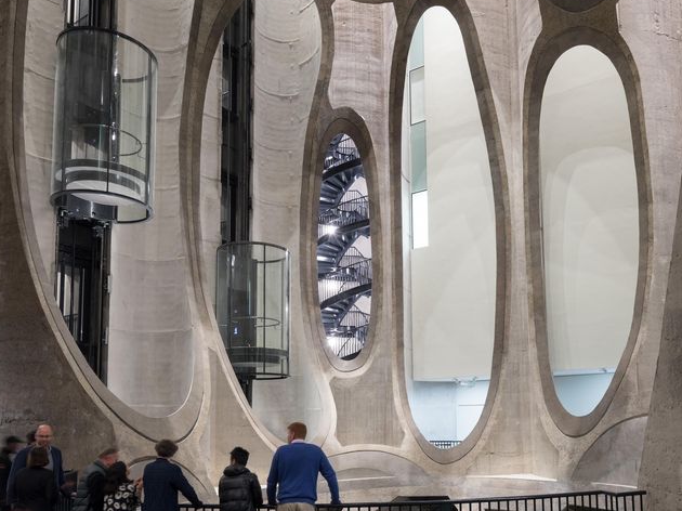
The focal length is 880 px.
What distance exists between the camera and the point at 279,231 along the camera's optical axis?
2605 cm

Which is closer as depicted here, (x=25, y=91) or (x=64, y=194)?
(x=64, y=194)

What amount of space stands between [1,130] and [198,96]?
510 centimetres

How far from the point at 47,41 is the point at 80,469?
845 cm

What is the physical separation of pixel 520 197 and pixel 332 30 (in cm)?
655

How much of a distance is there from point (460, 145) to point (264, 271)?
9795 millimetres

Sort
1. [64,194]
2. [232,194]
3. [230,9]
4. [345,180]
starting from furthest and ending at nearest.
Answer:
[345,180]
[232,194]
[230,9]
[64,194]

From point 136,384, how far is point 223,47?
1344 centimetres

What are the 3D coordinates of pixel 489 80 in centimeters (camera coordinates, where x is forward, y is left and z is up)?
(2273, -384, 452)

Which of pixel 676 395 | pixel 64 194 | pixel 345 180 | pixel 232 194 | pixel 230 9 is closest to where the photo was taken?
pixel 676 395

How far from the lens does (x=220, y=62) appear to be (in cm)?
2719

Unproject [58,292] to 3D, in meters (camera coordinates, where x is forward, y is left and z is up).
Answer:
(20.49, 6.65, -0.88)

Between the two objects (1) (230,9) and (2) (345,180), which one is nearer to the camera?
(1) (230,9)

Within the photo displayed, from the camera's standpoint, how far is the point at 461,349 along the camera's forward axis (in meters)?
29.6

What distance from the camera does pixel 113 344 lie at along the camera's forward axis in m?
20.7

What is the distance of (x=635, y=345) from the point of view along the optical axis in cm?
1771

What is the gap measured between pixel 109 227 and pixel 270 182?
668 centimetres

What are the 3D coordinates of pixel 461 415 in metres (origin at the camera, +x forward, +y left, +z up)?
(31.64, -4.29, -5.68)

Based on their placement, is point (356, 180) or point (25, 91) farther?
point (356, 180)

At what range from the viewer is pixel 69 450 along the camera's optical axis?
47.0 feet

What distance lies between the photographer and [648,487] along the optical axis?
8.91 m

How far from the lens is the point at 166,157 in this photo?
19565 millimetres

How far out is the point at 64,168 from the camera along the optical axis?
13155 millimetres
